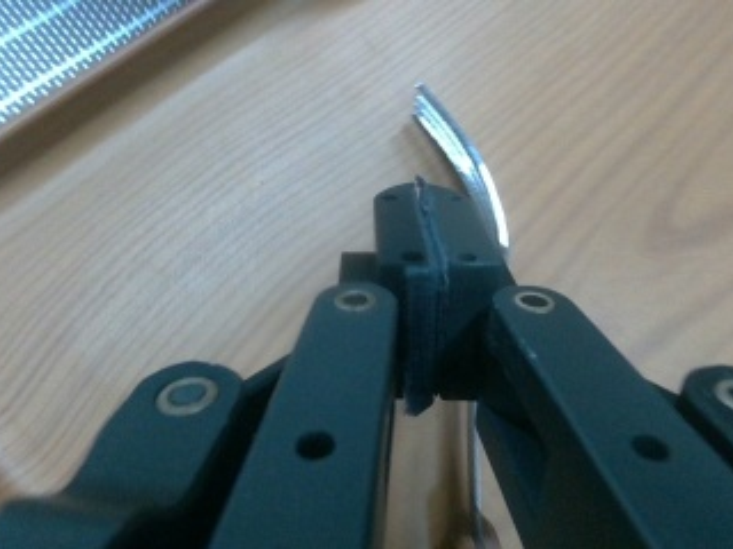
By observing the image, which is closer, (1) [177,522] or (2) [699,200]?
(1) [177,522]

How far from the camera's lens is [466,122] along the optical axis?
5.19 inches

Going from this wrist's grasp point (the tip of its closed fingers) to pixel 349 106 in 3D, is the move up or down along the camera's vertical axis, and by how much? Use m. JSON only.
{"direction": "up", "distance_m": 0.038}

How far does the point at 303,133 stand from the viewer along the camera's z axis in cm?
12.5

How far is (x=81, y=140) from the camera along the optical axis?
0.12m

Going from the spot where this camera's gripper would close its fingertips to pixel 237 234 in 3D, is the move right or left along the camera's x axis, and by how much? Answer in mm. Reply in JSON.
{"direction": "left", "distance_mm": 39}

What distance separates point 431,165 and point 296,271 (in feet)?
0.15

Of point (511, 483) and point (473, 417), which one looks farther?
point (473, 417)

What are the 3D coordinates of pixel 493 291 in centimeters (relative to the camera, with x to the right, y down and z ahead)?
(2.2, 0.3, 8.4)

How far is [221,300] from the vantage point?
118mm

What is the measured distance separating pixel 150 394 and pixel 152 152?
0.242 feet

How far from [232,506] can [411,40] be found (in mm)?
122

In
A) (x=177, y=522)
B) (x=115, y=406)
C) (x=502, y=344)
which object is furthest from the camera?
(x=115, y=406)

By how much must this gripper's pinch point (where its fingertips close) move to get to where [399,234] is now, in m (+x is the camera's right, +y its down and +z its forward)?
(-0.002, -0.003, -0.015)

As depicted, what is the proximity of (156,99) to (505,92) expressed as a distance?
8.9 centimetres

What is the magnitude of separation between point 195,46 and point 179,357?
7.5 centimetres

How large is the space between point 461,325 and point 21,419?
96mm

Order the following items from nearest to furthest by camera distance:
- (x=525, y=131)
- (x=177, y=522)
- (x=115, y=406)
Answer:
(x=177, y=522) < (x=115, y=406) < (x=525, y=131)

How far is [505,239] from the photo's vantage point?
5.13 inches

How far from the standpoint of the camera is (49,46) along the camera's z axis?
118 millimetres

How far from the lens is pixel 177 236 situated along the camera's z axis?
0.12m

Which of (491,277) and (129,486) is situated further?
(491,277)

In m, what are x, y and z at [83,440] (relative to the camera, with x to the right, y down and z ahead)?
(-0.062, 0.036, 0.110)

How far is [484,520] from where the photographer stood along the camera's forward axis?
0.12 metres

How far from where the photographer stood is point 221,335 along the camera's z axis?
11.7 cm

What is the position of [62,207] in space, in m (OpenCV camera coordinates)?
(-0.068, -0.015, 0.113)

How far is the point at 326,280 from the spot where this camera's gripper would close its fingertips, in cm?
2.4
